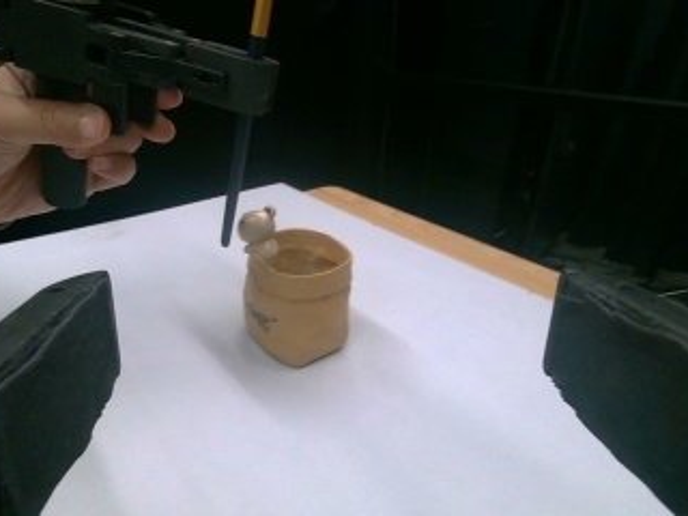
The tan pot has a width of 3.0 inches.
